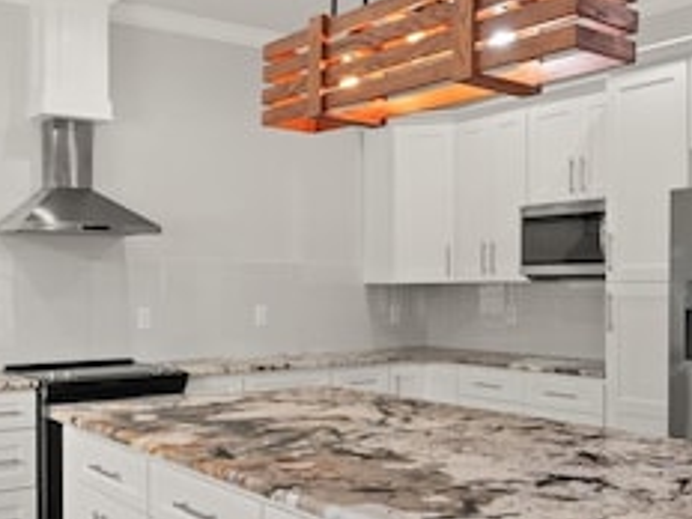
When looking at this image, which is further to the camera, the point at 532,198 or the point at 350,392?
the point at 532,198

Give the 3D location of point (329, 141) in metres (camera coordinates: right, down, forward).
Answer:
(-0.12, -0.71, 5.59)

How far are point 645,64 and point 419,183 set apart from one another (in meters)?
1.73

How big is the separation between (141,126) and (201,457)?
313 cm

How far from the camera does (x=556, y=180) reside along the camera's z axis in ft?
16.0

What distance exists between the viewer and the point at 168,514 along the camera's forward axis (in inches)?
87.9

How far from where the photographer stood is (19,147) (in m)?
4.37

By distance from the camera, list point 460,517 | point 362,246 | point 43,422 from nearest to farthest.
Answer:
point 460,517 < point 43,422 < point 362,246

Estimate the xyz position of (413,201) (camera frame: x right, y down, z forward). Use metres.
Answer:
(0.40, -0.35, 5.65)

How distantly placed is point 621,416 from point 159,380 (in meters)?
2.13

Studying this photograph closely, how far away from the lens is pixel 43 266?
4.43 m

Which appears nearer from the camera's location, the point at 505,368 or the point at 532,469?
the point at 532,469

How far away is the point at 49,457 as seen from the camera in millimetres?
3888

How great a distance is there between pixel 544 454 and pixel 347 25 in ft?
3.62

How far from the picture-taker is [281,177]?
5377 mm

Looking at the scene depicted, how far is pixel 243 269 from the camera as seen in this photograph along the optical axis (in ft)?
17.0

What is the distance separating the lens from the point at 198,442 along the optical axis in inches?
84.7

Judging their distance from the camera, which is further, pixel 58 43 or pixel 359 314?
pixel 359 314

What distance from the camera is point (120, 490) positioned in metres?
2.46

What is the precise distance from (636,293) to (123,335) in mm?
2525

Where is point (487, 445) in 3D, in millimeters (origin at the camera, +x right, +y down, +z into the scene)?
(331, 446, 2166)

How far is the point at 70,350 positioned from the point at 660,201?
289 cm

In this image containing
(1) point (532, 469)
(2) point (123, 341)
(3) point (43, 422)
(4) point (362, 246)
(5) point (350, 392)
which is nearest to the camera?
(1) point (532, 469)
